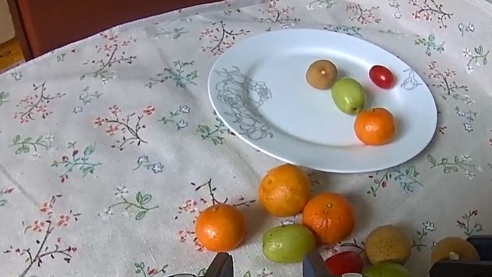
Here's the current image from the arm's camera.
> In a y-up frame laid over the photo, is the y component of the offset vector from the glossy red tomato at (x=380, y=75) toward the green fruit at (x=285, y=243) negative or positive?
negative
> If pixel size alone were used to judge real size, would that method underestimate or overestimate the glossy red tomato at (x=380, y=75) relative to the green fruit at (x=285, y=243)?
underestimate
> Pushing the glossy red tomato at (x=380, y=75) leftward: does that bring it nearer the image centre?
yes
> Suppose a depth sensor's output is colored so far things are bright and near things are dark. Which of the glossy red tomato at (x=380, y=75) or the green fruit at (x=285, y=243) shows up brighter?
the glossy red tomato
> Should I advise someone starting from the glossy red tomato at (x=380, y=75) to search to the right in the image for the green fruit at (x=285, y=243)?
no
